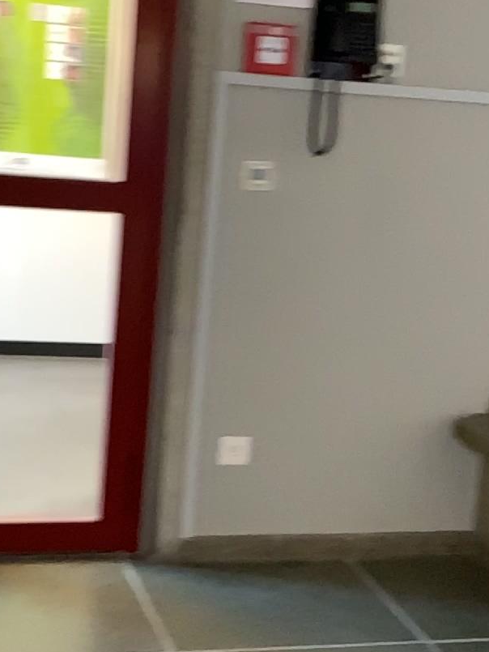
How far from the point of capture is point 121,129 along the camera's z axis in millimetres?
3575

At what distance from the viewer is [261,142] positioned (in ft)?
12.0

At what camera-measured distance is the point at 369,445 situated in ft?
13.0

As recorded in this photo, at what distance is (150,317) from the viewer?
368 cm

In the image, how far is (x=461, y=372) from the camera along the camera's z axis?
3.98 m

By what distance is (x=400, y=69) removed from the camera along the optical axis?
3.74 m

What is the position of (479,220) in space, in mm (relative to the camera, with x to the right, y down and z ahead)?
(707, -315, 3900)

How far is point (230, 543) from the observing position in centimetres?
386

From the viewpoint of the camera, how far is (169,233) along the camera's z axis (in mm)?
3651

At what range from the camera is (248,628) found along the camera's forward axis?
11.2 ft

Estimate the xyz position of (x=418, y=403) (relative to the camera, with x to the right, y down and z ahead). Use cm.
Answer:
(53, 24, 397)
